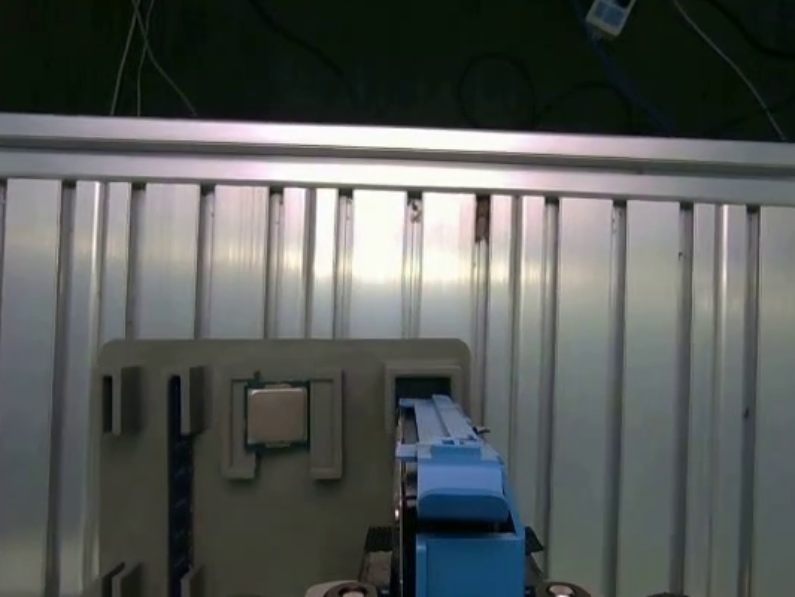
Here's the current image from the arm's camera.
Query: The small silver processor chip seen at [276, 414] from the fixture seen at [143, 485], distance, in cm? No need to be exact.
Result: 9
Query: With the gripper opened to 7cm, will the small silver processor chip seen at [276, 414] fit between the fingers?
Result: yep
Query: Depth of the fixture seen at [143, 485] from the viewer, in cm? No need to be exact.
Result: 33
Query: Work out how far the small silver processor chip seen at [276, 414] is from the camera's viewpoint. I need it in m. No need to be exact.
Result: 0.32
